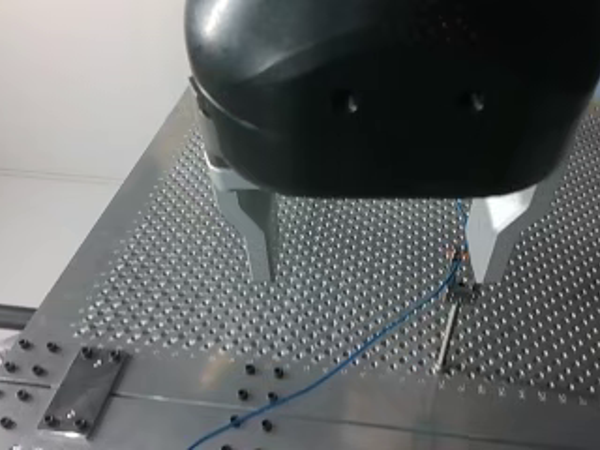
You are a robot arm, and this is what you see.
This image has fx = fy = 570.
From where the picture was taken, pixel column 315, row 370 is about 23.1 inches away.
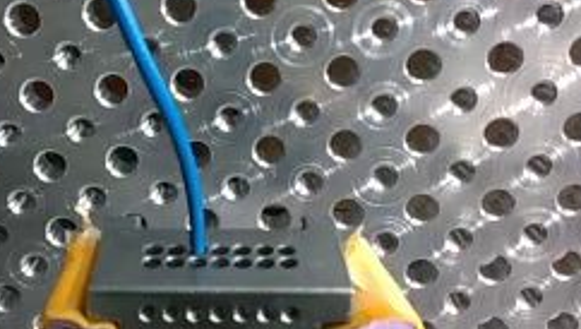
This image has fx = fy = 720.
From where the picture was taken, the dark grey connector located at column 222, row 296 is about 4.7 inches away.
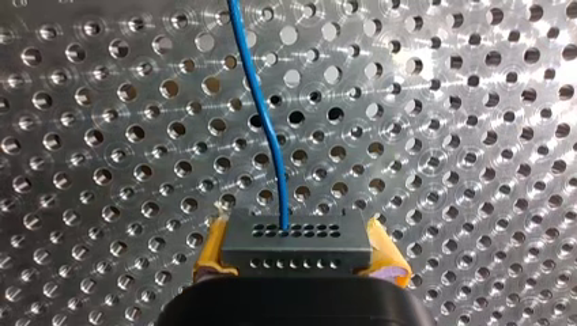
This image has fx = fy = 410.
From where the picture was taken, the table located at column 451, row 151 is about 8.5 inches away.
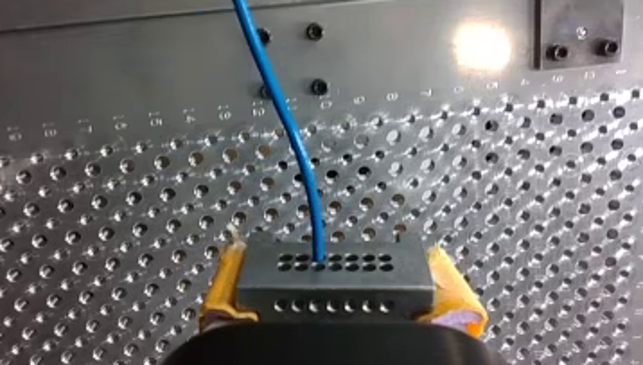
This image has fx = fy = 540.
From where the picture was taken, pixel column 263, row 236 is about 13.4 inches away.
